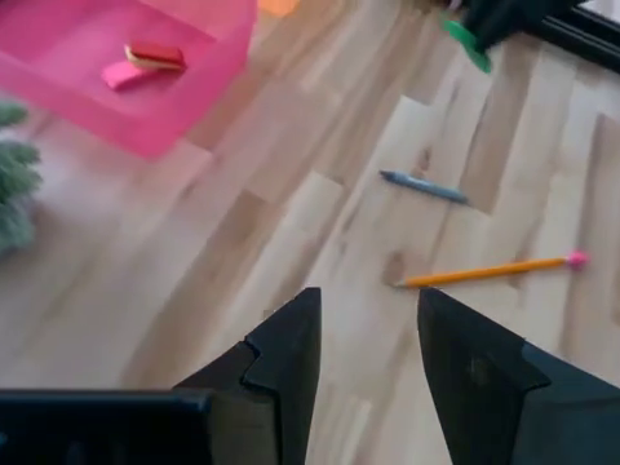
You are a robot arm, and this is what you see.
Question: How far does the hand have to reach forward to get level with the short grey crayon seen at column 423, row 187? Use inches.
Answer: Estimated 11.8 in.

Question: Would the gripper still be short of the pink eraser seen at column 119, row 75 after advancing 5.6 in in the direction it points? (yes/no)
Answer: Yes

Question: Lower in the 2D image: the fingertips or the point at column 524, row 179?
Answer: In the 2D image, the fingertips appear lower than the point at column 524, row 179.

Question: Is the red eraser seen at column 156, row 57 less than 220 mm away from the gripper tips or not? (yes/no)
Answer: No

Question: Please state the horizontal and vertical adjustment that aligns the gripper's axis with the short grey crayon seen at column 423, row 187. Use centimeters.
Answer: It's 7.0 cm to the right and 3.9 cm down.

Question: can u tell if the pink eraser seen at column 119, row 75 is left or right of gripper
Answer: Left!

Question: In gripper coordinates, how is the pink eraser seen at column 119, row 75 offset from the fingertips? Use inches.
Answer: Measured from the fingertips in the gripper's own frame, the pink eraser seen at column 119, row 75 lies 8.7 in to the left, 2.5 in up and 12.9 in forward.

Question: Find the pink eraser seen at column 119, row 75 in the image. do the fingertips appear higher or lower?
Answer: In the image, the fingertips appear lower than the pink eraser seen at column 119, row 75.

